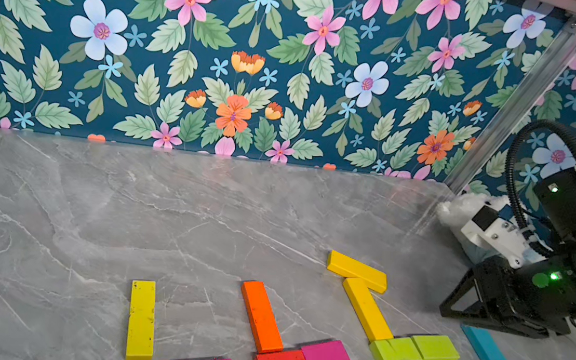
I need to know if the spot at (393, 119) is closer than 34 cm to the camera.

nope

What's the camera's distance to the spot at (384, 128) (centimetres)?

About 78.7 cm.

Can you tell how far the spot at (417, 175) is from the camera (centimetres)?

Around 90.5 cm.

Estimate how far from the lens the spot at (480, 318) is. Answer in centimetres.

The spot at (480, 318) sits about 48.5 cm away.

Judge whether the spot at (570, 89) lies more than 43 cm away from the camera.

yep

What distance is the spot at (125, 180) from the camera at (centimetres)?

The spot at (125, 180) sits about 54.2 cm away.

